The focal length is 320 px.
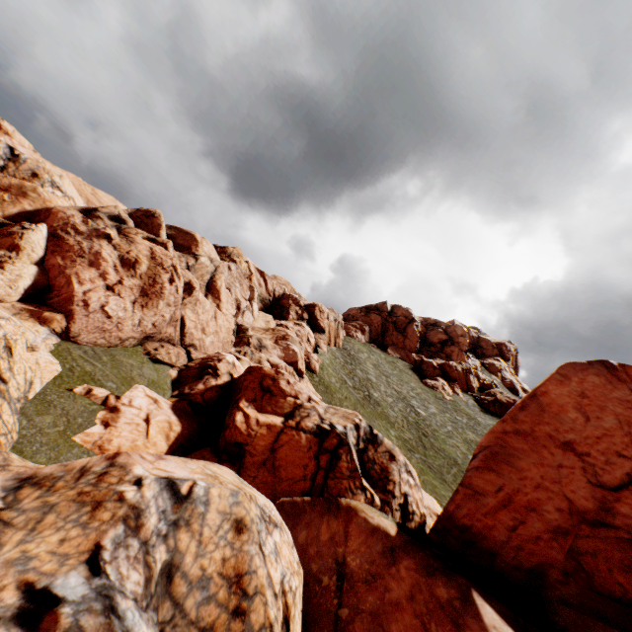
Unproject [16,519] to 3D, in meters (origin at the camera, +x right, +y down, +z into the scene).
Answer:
(-4.67, 3.18, 4.92)

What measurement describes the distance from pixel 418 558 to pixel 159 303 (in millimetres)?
15849

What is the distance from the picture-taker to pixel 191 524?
250 inches

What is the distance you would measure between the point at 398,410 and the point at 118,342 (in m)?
34.2

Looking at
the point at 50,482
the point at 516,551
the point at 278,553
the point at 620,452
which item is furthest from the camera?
the point at 620,452

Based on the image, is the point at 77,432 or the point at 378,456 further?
the point at 378,456

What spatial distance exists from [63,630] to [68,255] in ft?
53.1

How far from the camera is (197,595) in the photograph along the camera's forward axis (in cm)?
572

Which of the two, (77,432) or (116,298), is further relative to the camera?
(116,298)

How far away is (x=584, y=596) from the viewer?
11.7 metres

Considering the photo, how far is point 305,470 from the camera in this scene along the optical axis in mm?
13516

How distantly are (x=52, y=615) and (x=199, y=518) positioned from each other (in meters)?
2.73

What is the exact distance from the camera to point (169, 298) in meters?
17.4

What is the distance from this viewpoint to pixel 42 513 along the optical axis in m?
5.11

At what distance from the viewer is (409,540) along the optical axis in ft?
32.9

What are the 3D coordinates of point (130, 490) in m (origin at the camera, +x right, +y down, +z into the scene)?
(-3.46, 3.26, 5.91)

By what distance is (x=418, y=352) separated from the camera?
69.6 meters

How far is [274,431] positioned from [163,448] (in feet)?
14.9

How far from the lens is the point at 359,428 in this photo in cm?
1623

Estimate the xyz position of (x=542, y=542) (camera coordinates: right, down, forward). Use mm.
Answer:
(9139, 9139, 12742)

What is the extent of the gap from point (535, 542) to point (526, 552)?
54 centimetres

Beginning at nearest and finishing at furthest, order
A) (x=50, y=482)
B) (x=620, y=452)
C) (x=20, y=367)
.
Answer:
1. (x=50, y=482)
2. (x=20, y=367)
3. (x=620, y=452)

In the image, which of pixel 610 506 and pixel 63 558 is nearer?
pixel 63 558
